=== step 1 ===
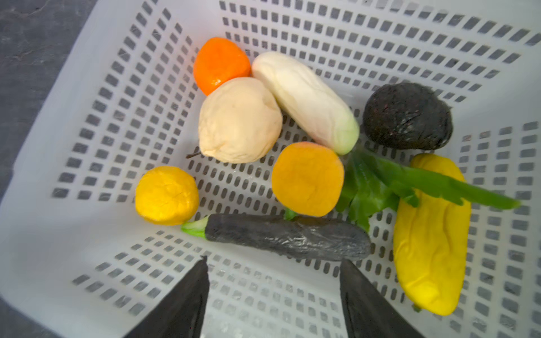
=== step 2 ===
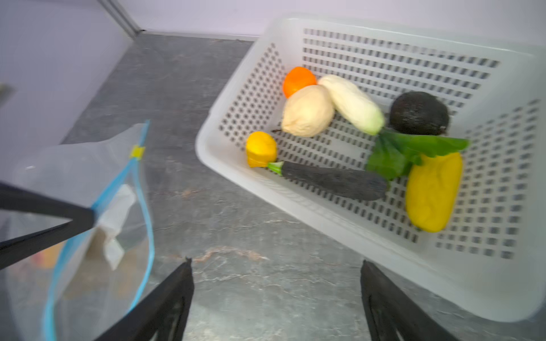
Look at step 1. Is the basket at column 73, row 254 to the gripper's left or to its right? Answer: Measured against the claw, the basket at column 73, row 254 lies left.
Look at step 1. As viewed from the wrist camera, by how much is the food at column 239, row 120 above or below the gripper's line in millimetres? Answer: The TCP, moving up or down in the tool frame to center on the food at column 239, row 120, needs to go 48mm up.
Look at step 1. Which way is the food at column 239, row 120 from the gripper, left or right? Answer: Relative to the gripper, the food at column 239, row 120 is on the left.
